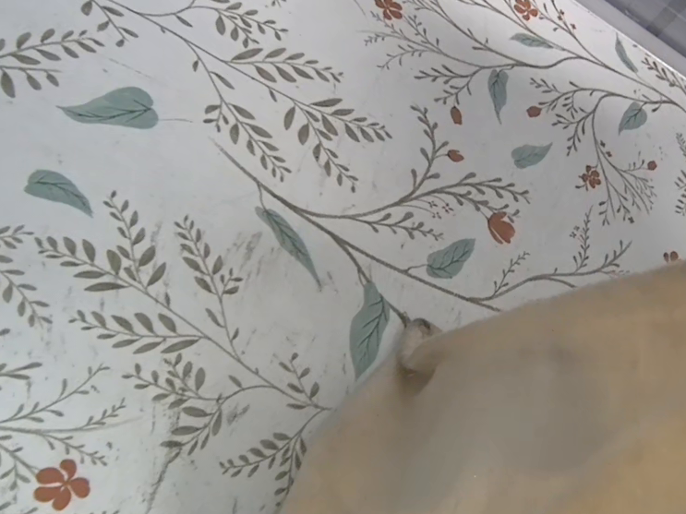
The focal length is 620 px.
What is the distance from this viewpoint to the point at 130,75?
0.295 m

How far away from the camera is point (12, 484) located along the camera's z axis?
0.237 meters

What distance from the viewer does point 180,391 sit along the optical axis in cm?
25.6

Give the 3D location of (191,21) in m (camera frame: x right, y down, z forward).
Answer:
(-0.063, -0.100, 0.311)

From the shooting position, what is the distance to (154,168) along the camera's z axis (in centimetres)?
28.4

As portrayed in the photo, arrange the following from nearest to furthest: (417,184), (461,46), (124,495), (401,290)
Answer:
(124,495), (401,290), (417,184), (461,46)

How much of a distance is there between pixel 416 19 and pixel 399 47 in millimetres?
23

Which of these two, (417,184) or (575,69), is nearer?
(417,184)

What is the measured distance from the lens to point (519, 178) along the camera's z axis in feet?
1.086

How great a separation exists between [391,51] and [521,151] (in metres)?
0.086

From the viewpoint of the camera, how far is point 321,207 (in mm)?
296

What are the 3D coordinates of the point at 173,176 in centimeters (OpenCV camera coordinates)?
(-6.4, -3.1, 28.4)

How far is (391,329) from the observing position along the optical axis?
0.930 feet

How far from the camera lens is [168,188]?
282 millimetres

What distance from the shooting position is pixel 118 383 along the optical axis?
25.3cm

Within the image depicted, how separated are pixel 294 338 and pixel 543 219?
0.146 metres

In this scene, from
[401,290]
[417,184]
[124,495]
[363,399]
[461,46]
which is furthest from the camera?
[461,46]

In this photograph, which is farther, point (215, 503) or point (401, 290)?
point (401, 290)

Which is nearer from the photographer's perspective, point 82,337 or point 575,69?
point 82,337

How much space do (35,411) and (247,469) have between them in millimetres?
70

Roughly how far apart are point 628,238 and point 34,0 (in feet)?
0.987

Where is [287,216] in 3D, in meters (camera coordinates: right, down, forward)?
(-0.020, -0.017, 0.290)

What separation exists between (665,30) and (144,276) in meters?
0.375
